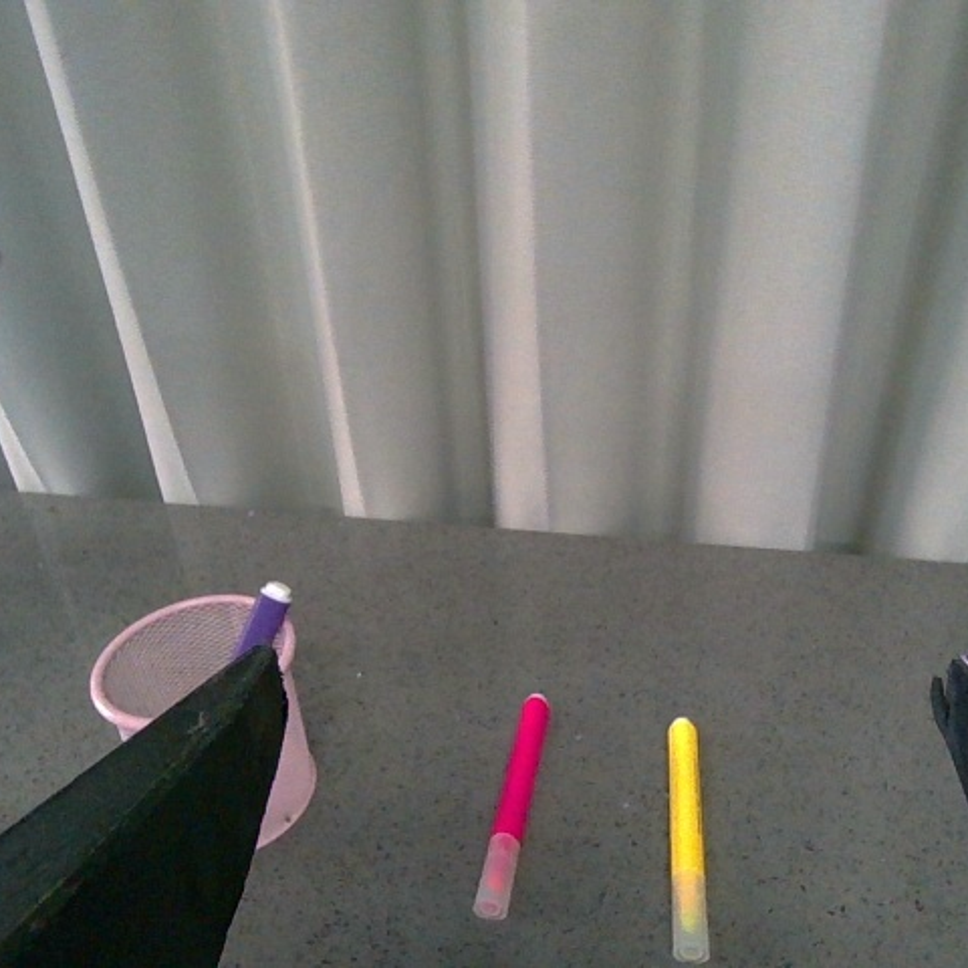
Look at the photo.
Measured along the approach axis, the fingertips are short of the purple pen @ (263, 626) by 8.7 inches.
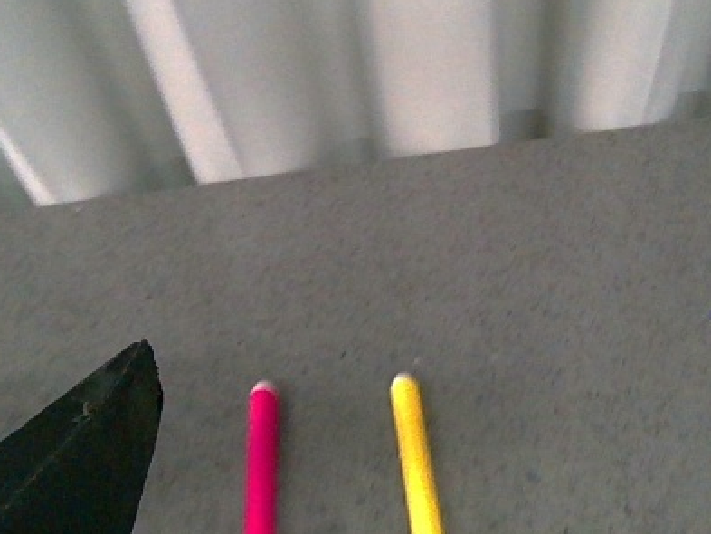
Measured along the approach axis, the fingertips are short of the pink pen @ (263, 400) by 9.3 inches.
